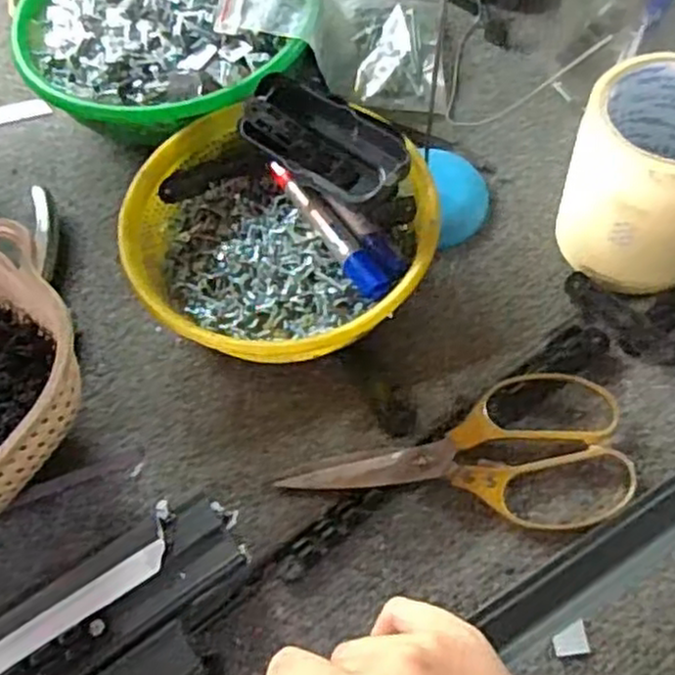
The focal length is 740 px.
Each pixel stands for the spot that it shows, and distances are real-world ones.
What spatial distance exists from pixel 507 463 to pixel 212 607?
0.18 metres

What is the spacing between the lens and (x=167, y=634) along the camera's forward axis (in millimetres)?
390

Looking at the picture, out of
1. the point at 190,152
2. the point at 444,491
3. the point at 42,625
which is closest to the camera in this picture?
the point at 42,625

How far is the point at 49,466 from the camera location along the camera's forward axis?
1.438 ft

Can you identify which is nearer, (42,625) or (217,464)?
(42,625)

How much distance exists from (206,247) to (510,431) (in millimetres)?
226

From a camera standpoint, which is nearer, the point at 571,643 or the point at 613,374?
the point at 571,643

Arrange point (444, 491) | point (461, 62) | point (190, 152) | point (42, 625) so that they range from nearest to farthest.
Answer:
point (42, 625)
point (444, 491)
point (190, 152)
point (461, 62)

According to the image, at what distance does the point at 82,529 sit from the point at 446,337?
24.4 cm

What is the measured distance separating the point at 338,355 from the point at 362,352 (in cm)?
1.5

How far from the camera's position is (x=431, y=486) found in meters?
0.43

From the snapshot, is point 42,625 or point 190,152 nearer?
point 42,625

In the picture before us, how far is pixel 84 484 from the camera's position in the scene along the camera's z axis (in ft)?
1.44

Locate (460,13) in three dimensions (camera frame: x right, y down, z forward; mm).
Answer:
(104, -275, 598)

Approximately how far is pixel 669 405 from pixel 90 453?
343mm

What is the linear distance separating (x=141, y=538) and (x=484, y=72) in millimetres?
422

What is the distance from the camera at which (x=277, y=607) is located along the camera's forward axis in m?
0.41

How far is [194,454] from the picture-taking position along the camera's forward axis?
45.0 cm

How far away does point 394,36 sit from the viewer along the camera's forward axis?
576mm

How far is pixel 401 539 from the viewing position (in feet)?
1.38

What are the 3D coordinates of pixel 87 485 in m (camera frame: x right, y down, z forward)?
(-0.145, 0.085, 0.440)

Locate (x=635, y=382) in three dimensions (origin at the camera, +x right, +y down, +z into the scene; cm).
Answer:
(17.9, 2.6, 44.9)

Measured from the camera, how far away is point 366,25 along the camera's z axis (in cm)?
59.3
